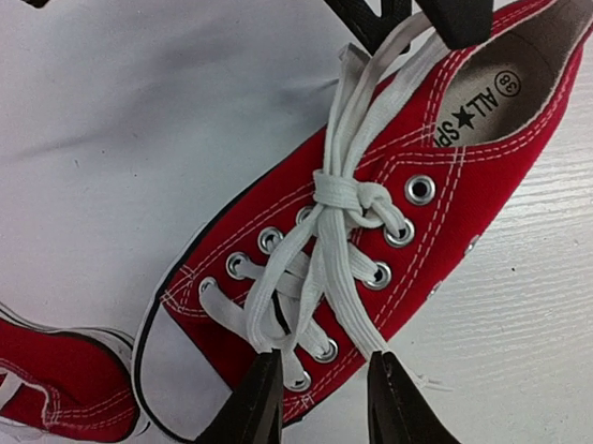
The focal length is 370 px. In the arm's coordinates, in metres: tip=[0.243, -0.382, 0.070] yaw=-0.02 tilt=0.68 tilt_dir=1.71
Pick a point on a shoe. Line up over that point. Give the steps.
Shoe: at (319, 262)
Where the gripper would land: (338, 349)
Gap right in the image ≈ -0.006 m
Gap up in the image ≈ 0.029 m
Image right, in the arm's axes = (cos(yaw), sin(yaw)) = (cos(-0.02), sin(-0.02)) = (1.000, -0.020)
Image up, in the arm's axes = (-sin(yaw), cos(yaw)) = (0.020, 1.000)
Move = gap right × image right + gap up × image up = -0.006 × (1.000, -0.020) + 0.029 × (0.020, 1.000) = (-0.005, 0.029) m
New position = tip + move = (0.243, -0.382) + (-0.005, 0.029) = (0.238, -0.353) m
Length of the move = √((-0.005)² + 0.029²) = 0.029 m
Already lined up (within 0.02 m)? 0.029 ≥ 0.02, so no
